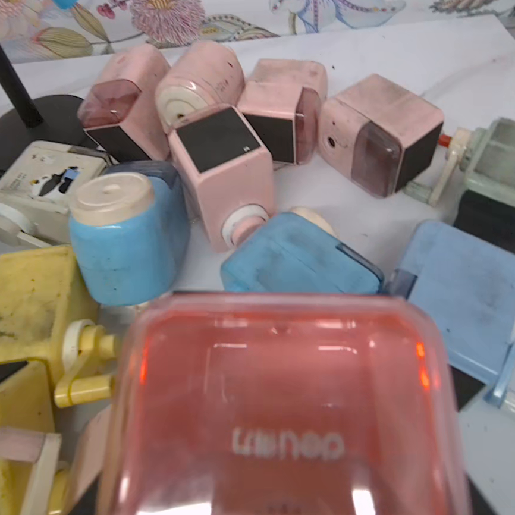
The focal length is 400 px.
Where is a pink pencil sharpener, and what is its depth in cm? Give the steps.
Pixel: (379, 126)
Edges: (327, 101), (428, 166)
Apparent span = sqrt((428 - 327)**2 + (166 - 101)**2) = 120 px
True span ~ 9.1 cm
Distance = focal length * true span / apparent span = 400 * 9.1 / 120 = 30.3 cm
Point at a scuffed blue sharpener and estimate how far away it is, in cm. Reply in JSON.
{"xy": [458, 278], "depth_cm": 21.4}
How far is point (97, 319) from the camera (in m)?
0.272
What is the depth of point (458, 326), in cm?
19.9
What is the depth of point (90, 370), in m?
0.217
